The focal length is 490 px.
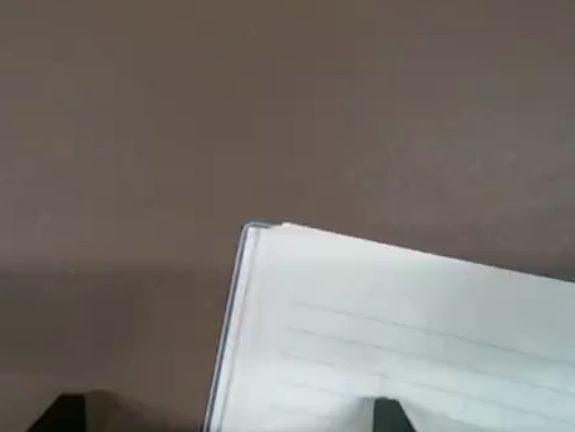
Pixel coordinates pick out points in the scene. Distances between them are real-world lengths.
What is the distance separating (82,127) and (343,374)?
0.110 meters

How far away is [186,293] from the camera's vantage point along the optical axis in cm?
14.8

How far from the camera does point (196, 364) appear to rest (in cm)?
14.6

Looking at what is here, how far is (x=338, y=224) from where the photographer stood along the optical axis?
0.150 m

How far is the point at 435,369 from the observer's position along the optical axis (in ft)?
0.467

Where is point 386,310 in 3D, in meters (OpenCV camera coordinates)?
(0.029, 0.028, 0.143)

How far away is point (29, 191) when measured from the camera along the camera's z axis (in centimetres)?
14.9

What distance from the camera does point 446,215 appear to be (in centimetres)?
15.1

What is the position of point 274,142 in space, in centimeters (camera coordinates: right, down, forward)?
(-0.4, -2.2, 15.1)

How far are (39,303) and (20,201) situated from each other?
0.033 meters

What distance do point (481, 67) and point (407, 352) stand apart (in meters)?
0.089

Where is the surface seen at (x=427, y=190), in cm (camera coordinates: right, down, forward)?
(4.2, -0.8, 15.1)

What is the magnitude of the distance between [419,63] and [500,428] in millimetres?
111

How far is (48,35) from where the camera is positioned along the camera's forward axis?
0.152 meters

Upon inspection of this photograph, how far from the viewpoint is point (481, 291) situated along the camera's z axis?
144 millimetres

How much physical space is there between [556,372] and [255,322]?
0.088m

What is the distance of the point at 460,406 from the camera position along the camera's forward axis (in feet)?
0.465

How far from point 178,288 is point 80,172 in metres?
0.047
